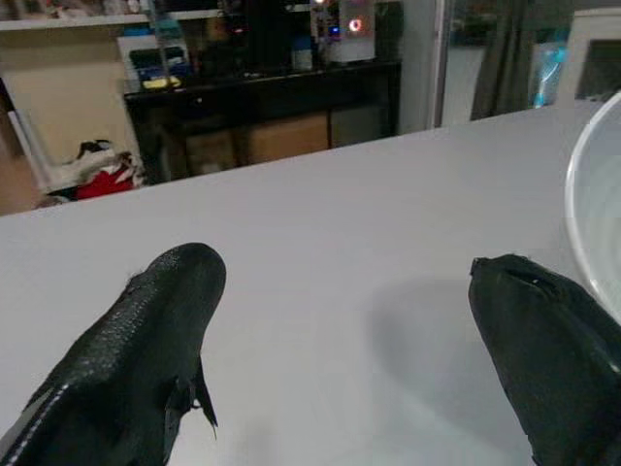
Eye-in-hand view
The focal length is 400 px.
Which one is closer to the lens, point (356, 429) or point (178, 306), in this image? Reply in plain English.
=> Point (178, 306) is the nearer one.
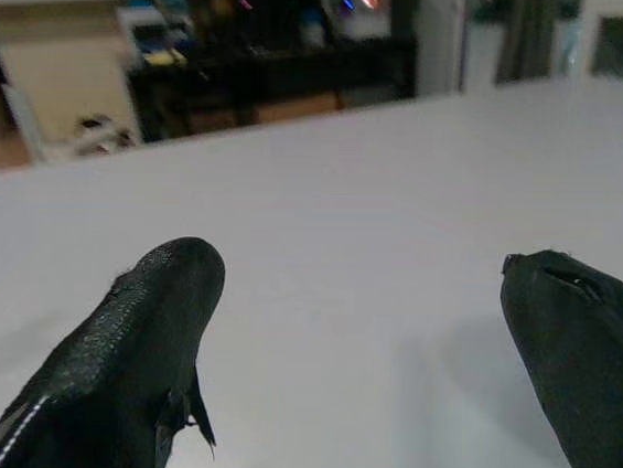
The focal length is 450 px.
Which one is closer to the lens, point (554, 344) or point (383, 378), in this image? Reply in plain English.
=> Point (554, 344) is the nearer one.
